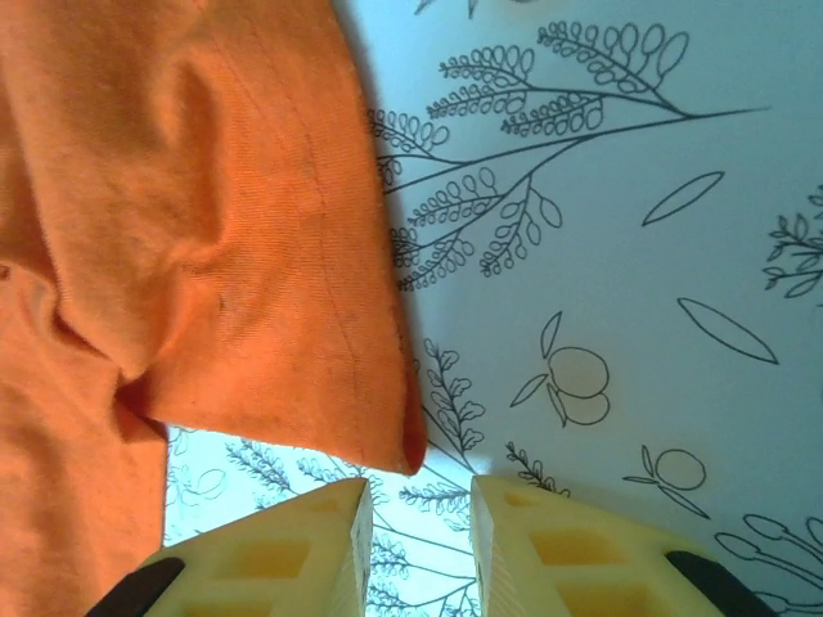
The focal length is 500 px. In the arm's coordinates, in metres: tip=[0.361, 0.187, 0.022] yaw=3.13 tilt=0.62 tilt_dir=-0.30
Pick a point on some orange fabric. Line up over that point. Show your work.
Orange fabric: at (196, 256)
Where the gripper would land: (444, 477)
Gap right in the image ≈ -0.057 m
Gap up in the image ≈ 0.041 m
Image right, in the arm's axes = (cos(yaw), sin(yaw)) = (cos(3.13), sin(3.13)) = (-1.000, 0.012)
Image up, in the arm's axes = (-sin(yaw), cos(yaw)) = (-0.012, -1.000)
Move = gap right × image right + gap up × image up = -0.057 × (-1.000, 0.012) + 0.041 × (-0.012, -1.000) = (0.057, -0.042) m
Goal = tip + move = (0.361, 0.187) + (0.057, -0.042) = (0.418, 0.145) m
Distance to move = √(0.057² + (-0.042)²) = 0.071 m
Already lined up (within 0.02 m)? 0.071 ≥ 0.02, so no
